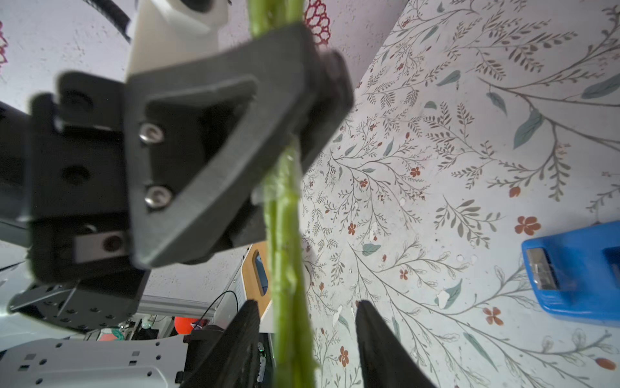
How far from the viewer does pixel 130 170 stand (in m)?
0.072

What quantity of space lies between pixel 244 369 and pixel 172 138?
0.264ft

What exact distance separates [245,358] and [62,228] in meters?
0.073

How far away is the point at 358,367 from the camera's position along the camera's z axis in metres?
0.269

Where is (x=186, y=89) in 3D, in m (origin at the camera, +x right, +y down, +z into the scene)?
(-0.036, -0.028, 0.064)

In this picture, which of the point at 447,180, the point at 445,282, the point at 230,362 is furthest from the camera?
the point at 447,180

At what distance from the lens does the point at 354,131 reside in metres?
0.450

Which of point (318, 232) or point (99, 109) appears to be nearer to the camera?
point (99, 109)

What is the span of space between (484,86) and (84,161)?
1.195 feet

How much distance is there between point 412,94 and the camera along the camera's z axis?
35.2 centimetres

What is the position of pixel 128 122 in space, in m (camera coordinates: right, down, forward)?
(-0.061, -0.021, 0.074)

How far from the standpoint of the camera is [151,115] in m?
0.071

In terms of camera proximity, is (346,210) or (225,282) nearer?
(346,210)

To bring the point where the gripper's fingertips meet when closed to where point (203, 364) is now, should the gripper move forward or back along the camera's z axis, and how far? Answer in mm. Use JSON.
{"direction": "back", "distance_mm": 33}

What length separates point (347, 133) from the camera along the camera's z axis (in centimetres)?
46.5

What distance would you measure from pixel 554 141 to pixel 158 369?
0.547 metres

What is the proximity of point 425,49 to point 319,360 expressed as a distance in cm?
49.1

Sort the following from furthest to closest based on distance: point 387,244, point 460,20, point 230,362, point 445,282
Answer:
point 460,20, point 387,244, point 445,282, point 230,362

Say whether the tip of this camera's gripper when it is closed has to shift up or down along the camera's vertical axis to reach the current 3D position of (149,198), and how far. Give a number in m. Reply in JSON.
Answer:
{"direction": "up", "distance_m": 0.048}

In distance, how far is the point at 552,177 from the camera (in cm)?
18.8

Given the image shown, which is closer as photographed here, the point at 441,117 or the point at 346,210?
the point at 441,117

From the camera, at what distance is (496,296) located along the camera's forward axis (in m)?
0.192

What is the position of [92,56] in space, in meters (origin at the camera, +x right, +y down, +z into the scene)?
(-0.389, -0.225, 0.391)

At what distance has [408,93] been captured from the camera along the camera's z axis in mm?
361

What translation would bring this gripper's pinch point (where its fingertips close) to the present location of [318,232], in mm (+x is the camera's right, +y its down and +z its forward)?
(21, 28, 333)

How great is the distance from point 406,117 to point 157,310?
0.809 m

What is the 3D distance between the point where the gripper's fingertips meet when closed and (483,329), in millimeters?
193
